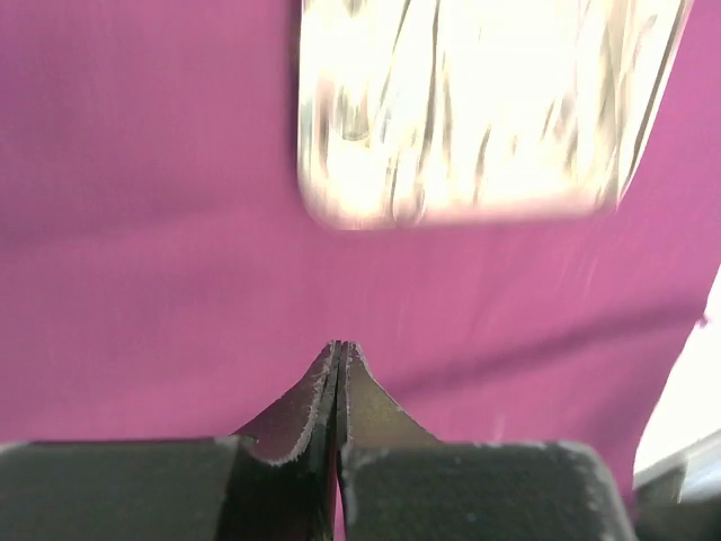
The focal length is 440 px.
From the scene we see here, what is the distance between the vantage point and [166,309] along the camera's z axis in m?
0.213

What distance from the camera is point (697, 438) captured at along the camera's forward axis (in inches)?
22.76

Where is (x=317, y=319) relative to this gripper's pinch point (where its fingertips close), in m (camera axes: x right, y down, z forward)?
(-0.021, 0.001, 0.103)

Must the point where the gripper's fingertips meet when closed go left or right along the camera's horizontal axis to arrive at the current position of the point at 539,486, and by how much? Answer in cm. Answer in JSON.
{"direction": "right", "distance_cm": 2.1}

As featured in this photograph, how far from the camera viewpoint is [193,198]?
199 millimetres

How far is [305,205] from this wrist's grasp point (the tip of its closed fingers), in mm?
98

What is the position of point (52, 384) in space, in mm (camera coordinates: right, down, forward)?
(-148, 52, 204)

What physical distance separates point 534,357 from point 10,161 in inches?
13.70

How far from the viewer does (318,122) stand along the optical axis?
209 mm

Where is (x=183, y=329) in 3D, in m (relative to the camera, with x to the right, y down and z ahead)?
(-0.093, 0.028, 0.220)

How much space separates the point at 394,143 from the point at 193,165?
10.0 centimetres

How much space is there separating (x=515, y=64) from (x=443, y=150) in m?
0.062

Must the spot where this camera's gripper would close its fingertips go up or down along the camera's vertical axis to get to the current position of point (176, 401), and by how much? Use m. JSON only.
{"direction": "down", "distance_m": 0.044}

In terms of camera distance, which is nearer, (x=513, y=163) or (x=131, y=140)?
(x=131, y=140)

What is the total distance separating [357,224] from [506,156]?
0.102m

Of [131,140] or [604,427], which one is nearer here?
[131,140]

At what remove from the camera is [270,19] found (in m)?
0.184

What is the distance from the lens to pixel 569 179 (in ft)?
0.956

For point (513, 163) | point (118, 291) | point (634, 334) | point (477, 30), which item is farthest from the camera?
point (634, 334)

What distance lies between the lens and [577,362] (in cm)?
38.3

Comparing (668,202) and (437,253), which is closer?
(437,253)

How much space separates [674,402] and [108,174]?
1.960ft

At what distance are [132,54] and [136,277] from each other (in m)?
0.094

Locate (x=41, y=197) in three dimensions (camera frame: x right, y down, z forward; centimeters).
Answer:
(-13.1, -3.1, 17.4)

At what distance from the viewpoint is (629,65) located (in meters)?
0.275

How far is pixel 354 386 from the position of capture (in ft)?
0.332

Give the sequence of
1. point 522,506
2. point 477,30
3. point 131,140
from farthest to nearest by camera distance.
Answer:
point 477,30 → point 131,140 → point 522,506
